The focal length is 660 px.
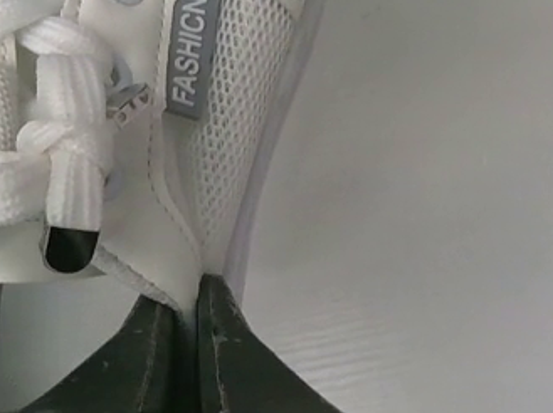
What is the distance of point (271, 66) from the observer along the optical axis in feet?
0.451

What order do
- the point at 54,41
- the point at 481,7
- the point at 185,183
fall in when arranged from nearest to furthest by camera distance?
the point at 54,41
the point at 185,183
the point at 481,7

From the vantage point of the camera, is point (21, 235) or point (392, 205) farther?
point (392, 205)

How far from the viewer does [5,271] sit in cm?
11.7

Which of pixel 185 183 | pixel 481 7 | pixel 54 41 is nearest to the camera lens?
pixel 54 41

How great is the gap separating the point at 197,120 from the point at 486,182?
21.3 cm

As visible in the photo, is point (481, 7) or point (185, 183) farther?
point (481, 7)

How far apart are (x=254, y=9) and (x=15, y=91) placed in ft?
0.162

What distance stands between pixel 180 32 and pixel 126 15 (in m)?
0.012

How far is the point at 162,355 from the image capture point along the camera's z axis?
96mm

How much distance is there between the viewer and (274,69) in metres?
0.138

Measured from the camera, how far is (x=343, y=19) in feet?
1.027

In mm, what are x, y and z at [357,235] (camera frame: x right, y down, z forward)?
(38, 14, 319)

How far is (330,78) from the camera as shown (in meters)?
0.315

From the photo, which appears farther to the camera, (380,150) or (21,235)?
(380,150)

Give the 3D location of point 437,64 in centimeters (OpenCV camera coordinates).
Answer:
(7.4, -6.6, 31.3)

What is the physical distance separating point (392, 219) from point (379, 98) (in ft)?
0.187

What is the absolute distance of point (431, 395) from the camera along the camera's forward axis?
1.058 feet

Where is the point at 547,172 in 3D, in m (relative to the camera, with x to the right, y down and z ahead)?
(0.123, -0.016, 0.314)

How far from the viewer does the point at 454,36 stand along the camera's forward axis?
0.312m

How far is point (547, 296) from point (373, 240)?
0.082 metres

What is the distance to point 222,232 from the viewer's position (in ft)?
0.466

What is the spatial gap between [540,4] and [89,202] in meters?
0.269
